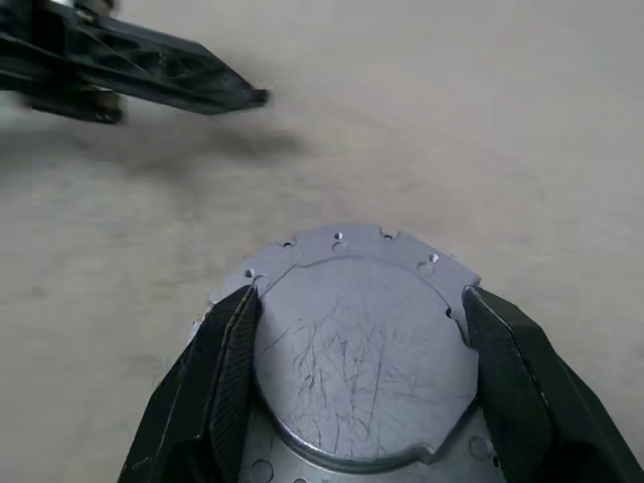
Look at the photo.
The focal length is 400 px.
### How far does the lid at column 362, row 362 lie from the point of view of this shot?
9.2 cm or so.

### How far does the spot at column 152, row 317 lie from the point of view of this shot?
13.2 cm or so.

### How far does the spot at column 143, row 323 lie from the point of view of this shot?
13.1 cm or so.

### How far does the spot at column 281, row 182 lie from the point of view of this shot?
17.6 cm or so.

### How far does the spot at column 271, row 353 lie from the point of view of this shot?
9.5 cm or so.

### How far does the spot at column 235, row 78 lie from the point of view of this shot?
16.7 cm or so.

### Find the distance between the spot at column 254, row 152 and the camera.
Roughly 19.1 cm from the viewpoint.

